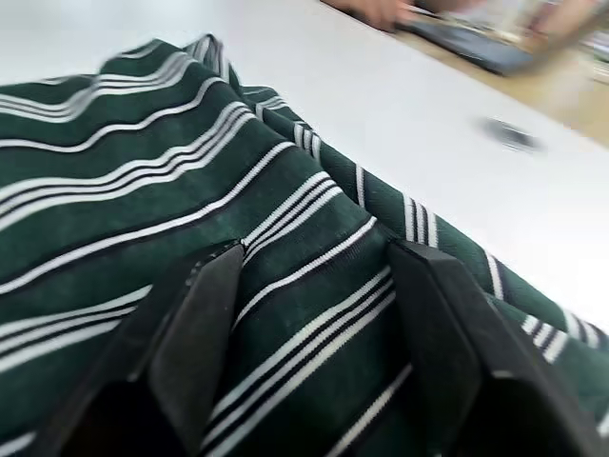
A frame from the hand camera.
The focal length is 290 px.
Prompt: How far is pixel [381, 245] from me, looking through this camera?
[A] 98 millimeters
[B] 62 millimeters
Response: A

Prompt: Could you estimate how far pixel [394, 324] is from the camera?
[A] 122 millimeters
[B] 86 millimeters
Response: B

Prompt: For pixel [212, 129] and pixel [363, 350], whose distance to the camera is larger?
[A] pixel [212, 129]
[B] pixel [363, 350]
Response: A

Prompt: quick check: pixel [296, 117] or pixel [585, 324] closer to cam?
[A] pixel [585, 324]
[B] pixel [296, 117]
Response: A

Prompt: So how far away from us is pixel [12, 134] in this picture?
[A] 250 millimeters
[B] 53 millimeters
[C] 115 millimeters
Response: C

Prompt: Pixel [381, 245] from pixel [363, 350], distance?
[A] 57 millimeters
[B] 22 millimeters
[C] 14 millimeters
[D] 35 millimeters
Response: D

